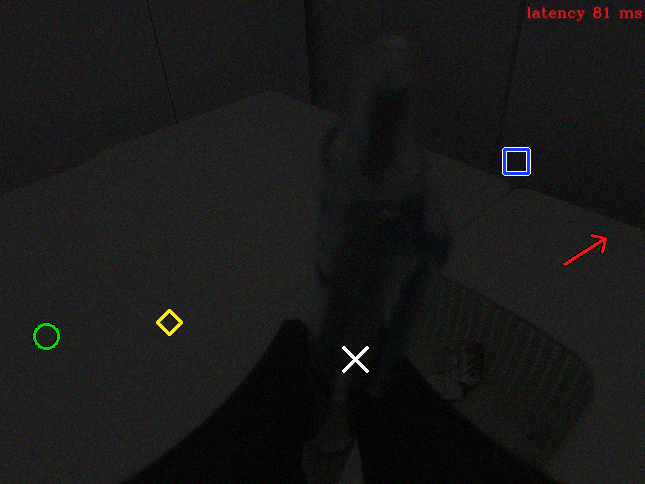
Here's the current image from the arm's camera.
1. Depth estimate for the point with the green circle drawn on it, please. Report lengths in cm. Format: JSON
{"estimate_cm": 55.0}
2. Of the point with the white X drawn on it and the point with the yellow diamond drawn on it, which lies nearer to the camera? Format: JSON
{"estimate": "point with the white X drawn on it"}
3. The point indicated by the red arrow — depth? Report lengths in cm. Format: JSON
{"estimate_cm": 65.1}
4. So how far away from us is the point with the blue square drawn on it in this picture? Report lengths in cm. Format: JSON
{"estimate_cm": 93.4}
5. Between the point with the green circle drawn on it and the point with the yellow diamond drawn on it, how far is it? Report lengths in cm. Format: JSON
{"estimate_cm": 13.2}
